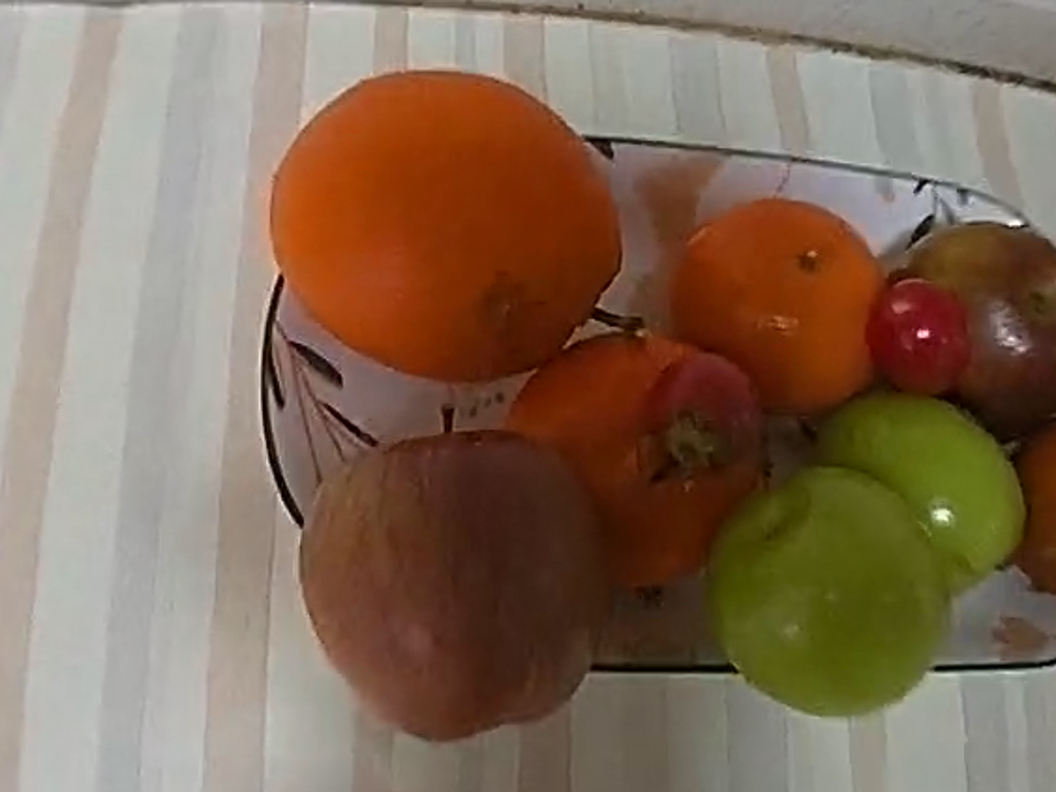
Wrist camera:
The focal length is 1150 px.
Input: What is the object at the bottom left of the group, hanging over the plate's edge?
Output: It looks like a reddish-brown apple with a short stem.
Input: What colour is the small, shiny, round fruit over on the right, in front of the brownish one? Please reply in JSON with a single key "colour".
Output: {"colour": "red"}
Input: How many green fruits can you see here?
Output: There are two green fruits.
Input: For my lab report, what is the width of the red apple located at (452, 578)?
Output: Around 64 millimeters across.
